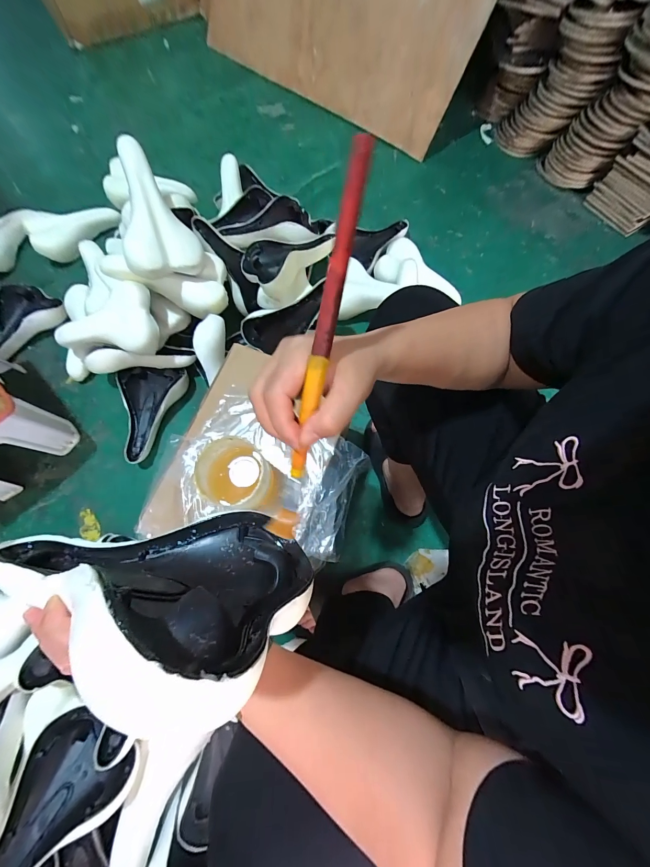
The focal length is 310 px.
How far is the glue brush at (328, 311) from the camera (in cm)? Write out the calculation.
Edge pixels: (369, 134), (279, 538)
Physical size across the view ≈ 29.7 cm
Apparent size = √((369 − 279)² + (538 − 134)²) = 414 px
Distance from the camera = focal length × physical size ÷ apparent size = 310 × 29.7 ÷ 414 = 22.2 cm
